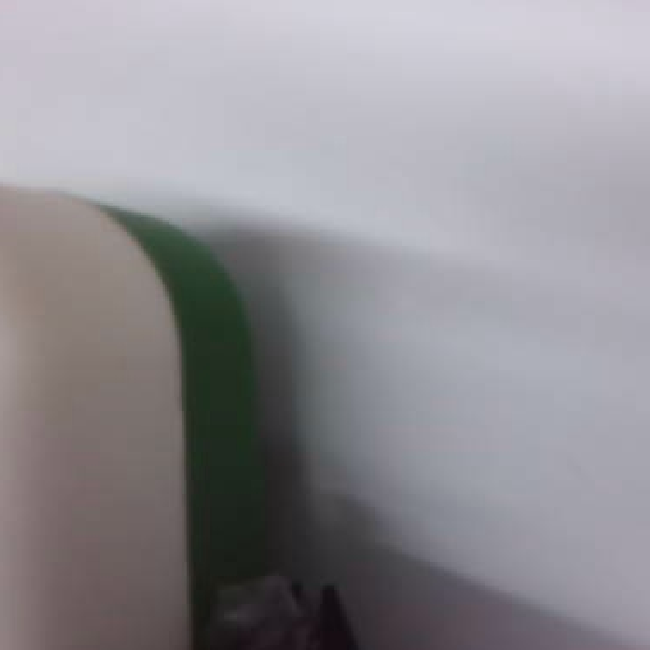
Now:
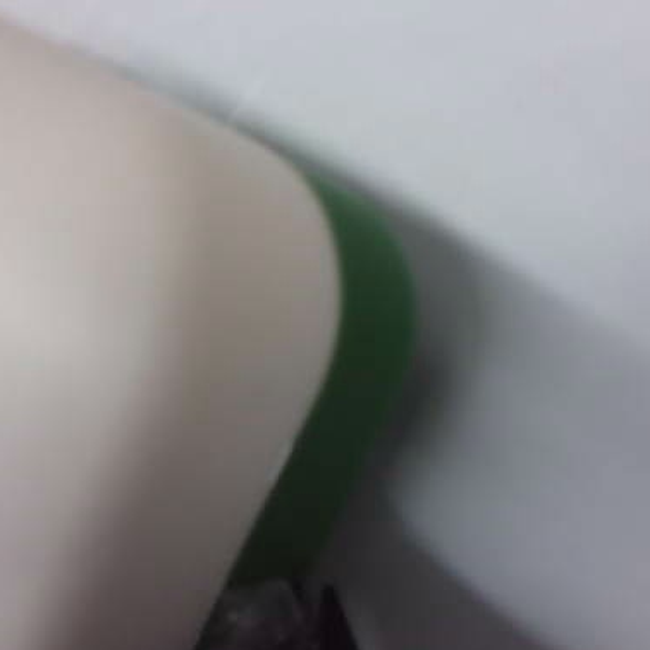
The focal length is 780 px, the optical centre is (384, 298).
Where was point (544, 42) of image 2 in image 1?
out of view
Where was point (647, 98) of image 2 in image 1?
out of view
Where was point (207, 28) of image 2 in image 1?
out of view
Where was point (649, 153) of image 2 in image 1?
out of view
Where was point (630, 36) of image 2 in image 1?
out of view
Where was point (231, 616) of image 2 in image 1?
on the gripper
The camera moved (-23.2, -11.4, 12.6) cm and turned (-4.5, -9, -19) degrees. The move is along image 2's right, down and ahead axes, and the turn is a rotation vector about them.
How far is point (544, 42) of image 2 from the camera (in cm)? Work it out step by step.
Same point in image 1: out of view, so can't triangulate
Estimated depth ~ 11.8 cm
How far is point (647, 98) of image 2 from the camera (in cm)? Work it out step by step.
Same point in image 1: out of view, so can't triangulate
Estimated depth ~ 11.1 cm
